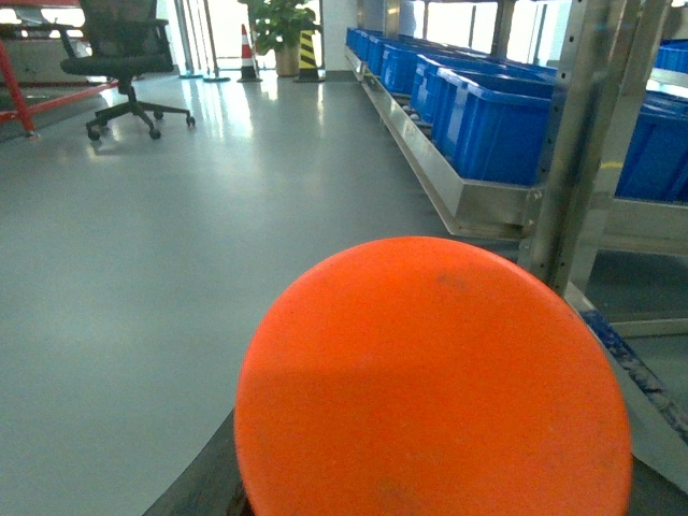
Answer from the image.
From the camera's point of view, is pixel (x=491, y=419) more than 3 cm away? (yes/no) -> yes
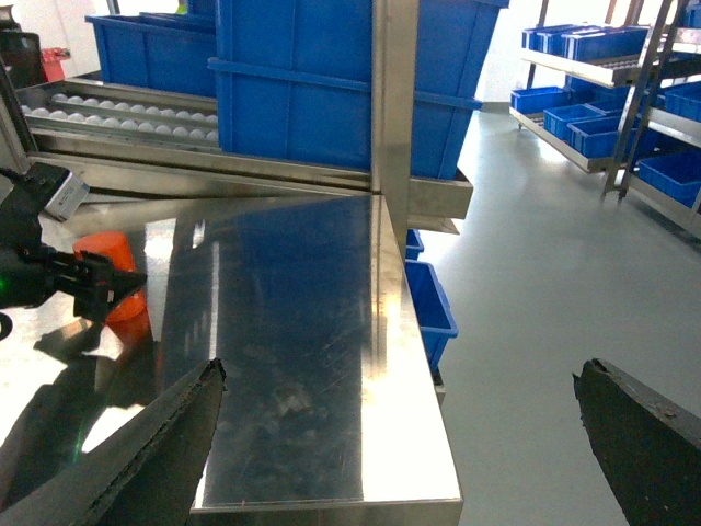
From the camera's point of view, is pixel (x=643, y=447) more than 13 cm away? (yes/no) -> no
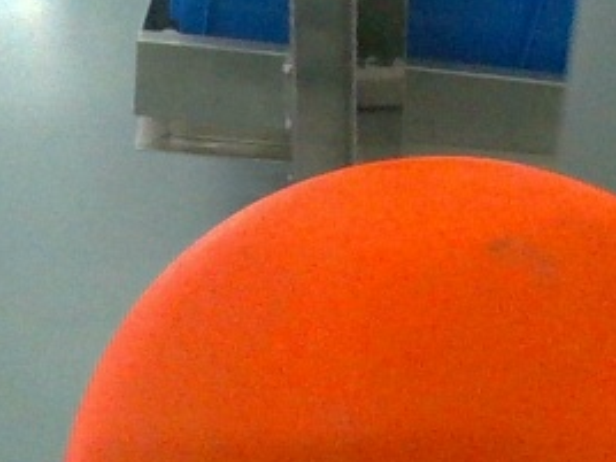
From the camera's point of view, is pixel (x=449, y=279) more than 5 cm away? (yes/no) -> yes
